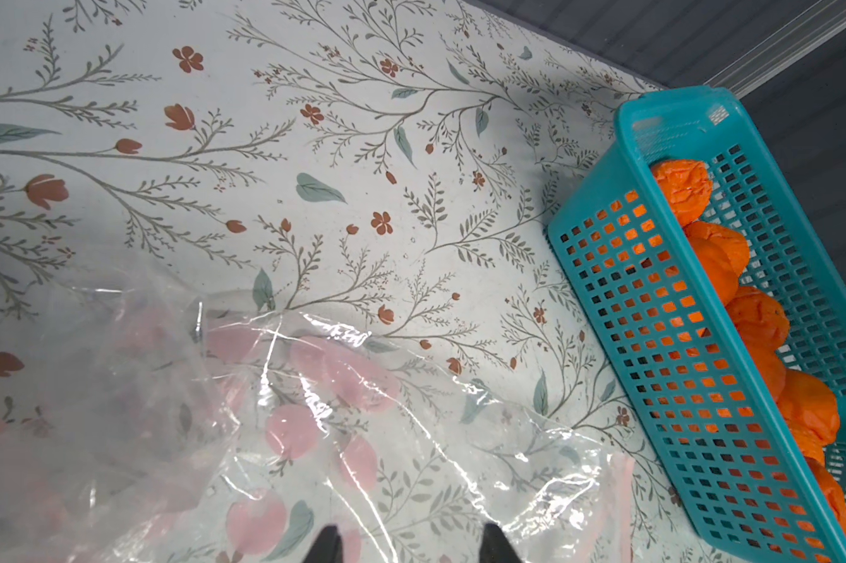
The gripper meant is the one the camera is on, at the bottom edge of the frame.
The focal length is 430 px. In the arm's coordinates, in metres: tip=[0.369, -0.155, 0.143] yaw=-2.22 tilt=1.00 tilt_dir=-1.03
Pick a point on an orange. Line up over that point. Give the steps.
Orange: at (683, 180)
Spot straight below the gripper: (271, 528)
Offset right in the image ≈ 0.337 m
Offset up in the image ≈ 0.275 m
Image right, in the arm's axes = (cos(yaw), sin(yaw)) = (cos(-2.22), sin(-2.22)) = (-0.605, -0.797)
Image up, in the arm's axes = (-sin(yaw), cos(yaw)) = (0.797, -0.605)
Move = offset right · image right + offset up · image up = 0.337 · (-0.605, -0.797) + 0.275 · (0.797, -0.605) = (0.015, -0.435) m
New position = tip + move = (0.369, -0.155) + (0.015, -0.435) = (0.384, -0.590) m
Length of the move = √(0.015² + (-0.435)²) = 0.435 m
Lined up already (within 0.02 m)? 0.435 ≥ 0.02, so no
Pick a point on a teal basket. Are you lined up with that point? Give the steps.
Teal basket: at (713, 425)
Spot straight below the gripper: (271, 528)
Offset right in the image ≈ 0.277 m
Offset up in the image ≈ 0.056 m
Image right, in the arm's axes = (cos(yaw), sin(yaw)) = (cos(-2.22), sin(-2.22)) = (-0.605, -0.797)
Image up, in the arm's axes = (-sin(yaw), cos(yaw)) = (0.797, -0.605)
Move = offset right · image right + offset up · image up = 0.277 · (-0.605, -0.797) + 0.056 · (0.797, -0.605) = (-0.123, -0.255) m
New position = tip + move = (0.369, -0.155) + (-0.123, -0.255) = (0.246, -0.410) m
Length of the move = √((-0.123)² + (-0.255)²) = 0.283 m
Lined up (within 0.02 m)? 0.283 ≥ 0.02, so no
